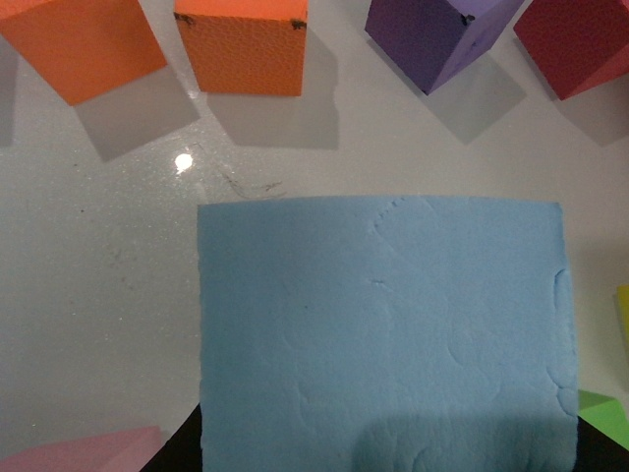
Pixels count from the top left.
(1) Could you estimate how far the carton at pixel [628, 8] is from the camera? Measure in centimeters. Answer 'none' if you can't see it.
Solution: none
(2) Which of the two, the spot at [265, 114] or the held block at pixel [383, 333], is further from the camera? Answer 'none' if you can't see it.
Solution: I think the spot at [265, 114].
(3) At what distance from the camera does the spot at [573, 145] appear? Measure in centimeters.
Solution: Roughly 25 cm from the viewpoint.
